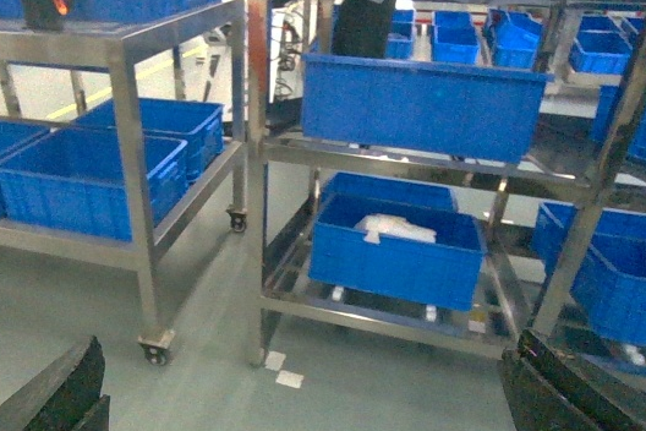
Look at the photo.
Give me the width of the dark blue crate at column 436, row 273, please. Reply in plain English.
Measured across, the dark blue crate at column 436, row 273 comes to 0.4 m.
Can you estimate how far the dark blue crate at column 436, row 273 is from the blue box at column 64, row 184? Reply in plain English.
A straight line from the blue box at column 64, row 184 to the dark blue crate at column 436, row 273 would be 1.0 m long.
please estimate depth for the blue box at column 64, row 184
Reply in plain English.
From where the picture was taken, the blue box at column 64, row 184 is about 1.2 m away.
